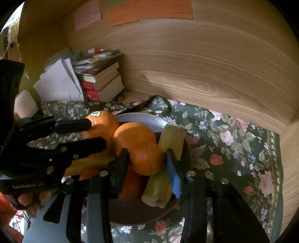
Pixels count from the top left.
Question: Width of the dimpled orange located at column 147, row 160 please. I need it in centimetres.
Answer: 3.4

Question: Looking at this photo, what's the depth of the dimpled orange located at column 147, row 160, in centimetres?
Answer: 10.4

